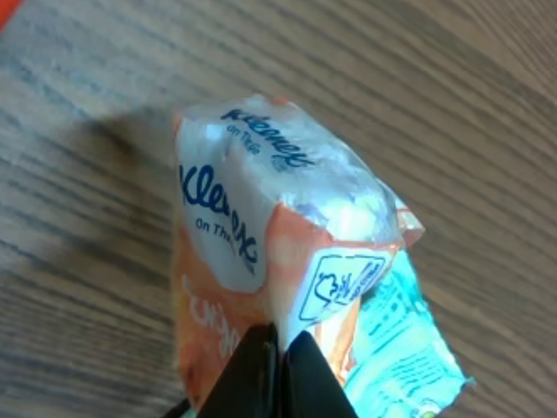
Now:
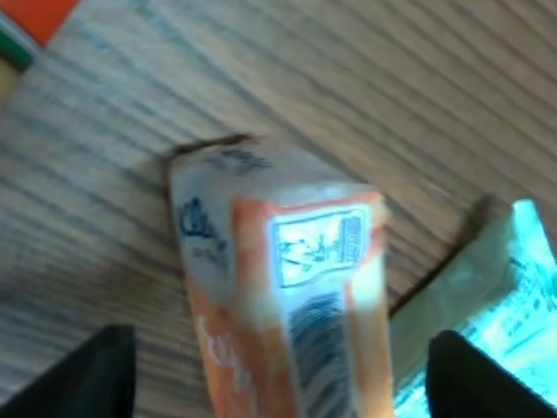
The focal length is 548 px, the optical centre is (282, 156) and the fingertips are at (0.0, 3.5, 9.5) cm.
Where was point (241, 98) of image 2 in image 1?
[120, 147]
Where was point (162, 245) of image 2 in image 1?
[53, 274]
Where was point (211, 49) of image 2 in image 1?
[91, 107]
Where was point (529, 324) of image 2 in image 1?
[388, 325]
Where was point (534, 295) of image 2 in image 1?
[392, 300]
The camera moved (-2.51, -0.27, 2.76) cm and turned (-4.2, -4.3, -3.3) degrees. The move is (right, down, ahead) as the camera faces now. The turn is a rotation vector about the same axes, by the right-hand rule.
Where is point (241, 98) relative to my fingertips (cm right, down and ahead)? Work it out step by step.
Same point in image 1: (120, 147)
Lens distortion: small
Corrected for the turn = (120, 147) rotated by (4.2, 4.3, 3.3) degrees = (165, 99)
Shift in x = 165 − 241 = -76 px
Pixels from centre = 165 − 282 = -117 px
Depth = (focal length × move right − pixels from centre × move ahead) / shift = (548 × (-2.51) − (-117) × 2.76) / (-76) = (-1375.48 − (-322.92)) / (-76) = -1052.56 / (-76) = 13.8 cm
Right of the camera = (x − centre x) × depth / focal length = (241 − 282) × 13.8 / 548 = -1.0 cm
Down from the camera = (y − centre y) × depth / focal length = (98 − 156) × 13.8 / 548 = -1.5 cm
Offset = (right, down, depth) − fingertips = (-1.0, -1.5, 13.8) − (0.0, 3.5, 9.5) = (-1.0, -5.0, 4.3) cm
Between the fingers? no
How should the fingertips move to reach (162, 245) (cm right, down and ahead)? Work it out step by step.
Same point in image 1: (53, 274)
Lens distortion: small
Corrected for the turn = (53, 274) rotated by (4.2, 4.3, 3.3) degrees = (97, 218)
Shift in x = 97 − 162 = -65 px
Pixels from centre = 97 − 282 = -185 px
Depth = (focal length × move right − pixels from centre × move ahead) / shift = (548 × (-2.51) − (-185) × 2.76) / (-65) = (-1375.48 − (-510.6)) / (-65) = -864.88 / (-65) = 13.3 cm
Right of the camera = (x − centre x) × depth / focal length = (162 − 282) × 13.3 / 548 = -2.9 cm
Down from the camera = (y − centre y) × depth / focal length = (245 − 156) × 13.3 / 548 = 2.2 cm
Offset = (right, down, depth) − fingertips = (-2.9, 2.2, 13.3) − (0.0, 3.5, 9.5) = (-2.9, -1.3, 3.8) cm
Between the fingers? no
